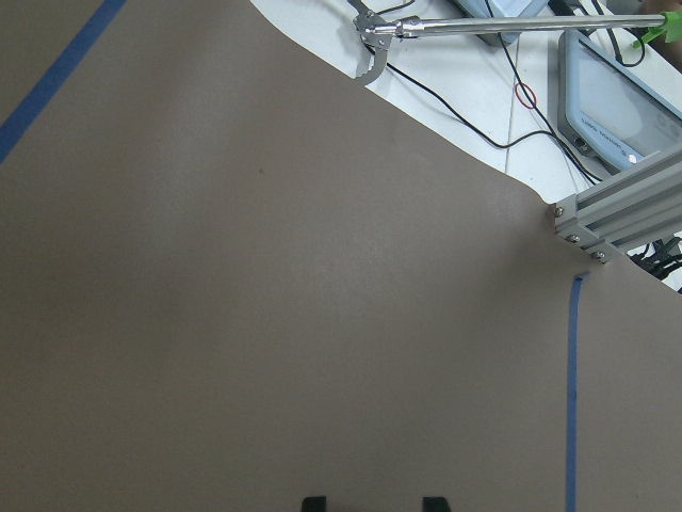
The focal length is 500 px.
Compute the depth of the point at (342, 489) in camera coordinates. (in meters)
0.264 meters

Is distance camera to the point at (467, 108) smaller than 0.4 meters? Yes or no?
No

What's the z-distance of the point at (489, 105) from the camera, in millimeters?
645 millimeters

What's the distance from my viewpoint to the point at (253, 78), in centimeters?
33.2 centimeters

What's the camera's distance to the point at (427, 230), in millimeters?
362 millimeters

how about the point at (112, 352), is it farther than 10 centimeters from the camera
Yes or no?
Yes

